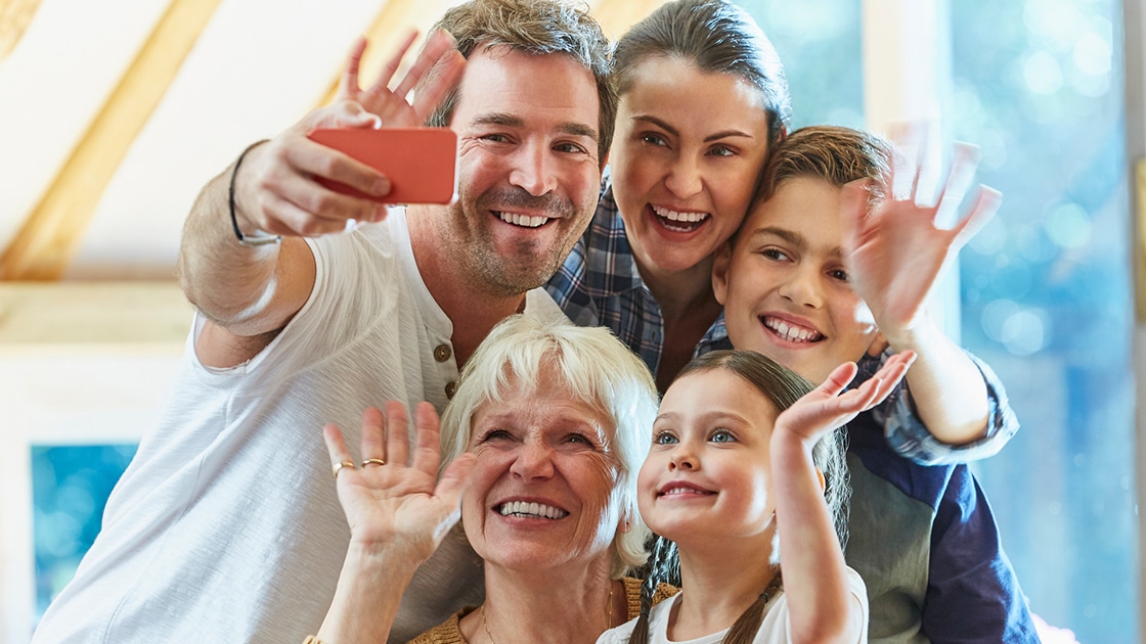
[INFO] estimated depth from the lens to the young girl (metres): 1.67
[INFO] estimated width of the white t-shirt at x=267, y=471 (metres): 0.49
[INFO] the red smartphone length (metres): 0.13
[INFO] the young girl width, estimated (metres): 0.27
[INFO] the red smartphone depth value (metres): 1.54
